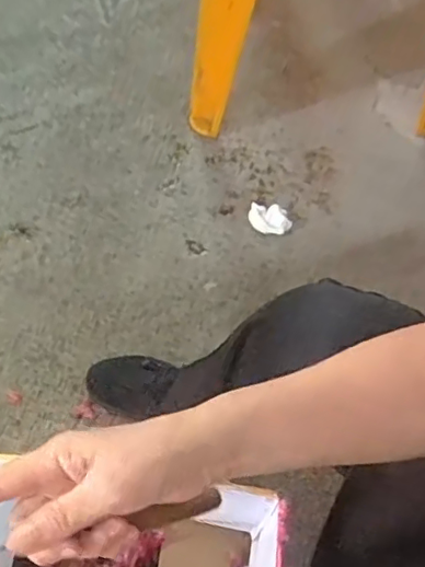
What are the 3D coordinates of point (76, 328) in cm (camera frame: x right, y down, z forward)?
(-20.7, 7.0, 92.4)

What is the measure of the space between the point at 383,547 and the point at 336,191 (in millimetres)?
710

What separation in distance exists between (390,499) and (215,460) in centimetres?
17.6

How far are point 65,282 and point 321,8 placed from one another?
30.32 inches

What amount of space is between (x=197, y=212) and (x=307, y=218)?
0.17m

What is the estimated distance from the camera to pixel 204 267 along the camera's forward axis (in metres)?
0.99

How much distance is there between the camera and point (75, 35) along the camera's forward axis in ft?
3.96

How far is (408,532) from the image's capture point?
0.45 metres

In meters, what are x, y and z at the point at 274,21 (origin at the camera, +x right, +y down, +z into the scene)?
(0.104, -0.463, 1.273)

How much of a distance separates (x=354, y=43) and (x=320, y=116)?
15.3cm

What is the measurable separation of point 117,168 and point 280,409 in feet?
2.58

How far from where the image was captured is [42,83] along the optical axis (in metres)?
1.16

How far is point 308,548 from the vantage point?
79.4 centimetres

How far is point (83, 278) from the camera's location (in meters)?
0.97

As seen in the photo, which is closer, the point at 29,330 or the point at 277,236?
the point at 29,330

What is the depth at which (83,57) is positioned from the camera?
1185 millimetres

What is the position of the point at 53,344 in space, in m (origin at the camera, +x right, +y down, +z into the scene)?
(-0.239, 0.091, 0.907)

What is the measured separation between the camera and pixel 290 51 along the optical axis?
124.3cm

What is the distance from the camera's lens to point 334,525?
0.45 metres

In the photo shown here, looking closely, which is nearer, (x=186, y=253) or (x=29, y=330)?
(x=29, y=330)
